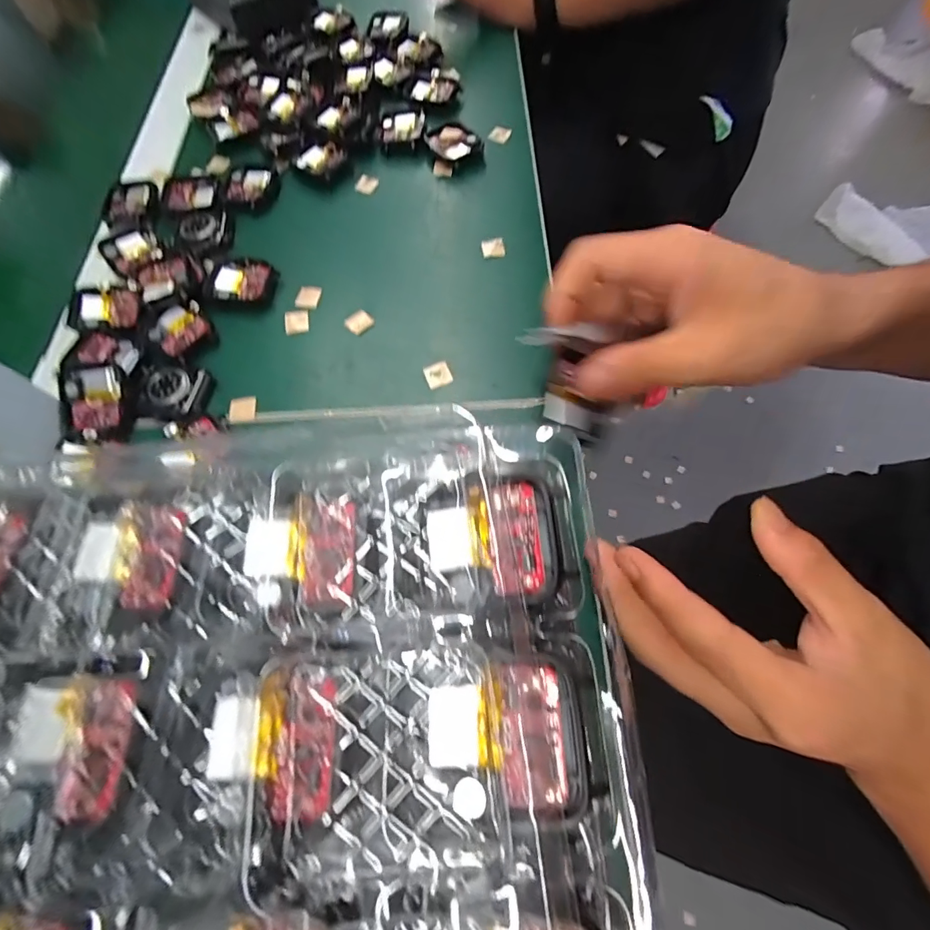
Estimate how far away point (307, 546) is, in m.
0.132
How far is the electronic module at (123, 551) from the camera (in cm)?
13.6
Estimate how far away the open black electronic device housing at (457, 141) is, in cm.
35.4
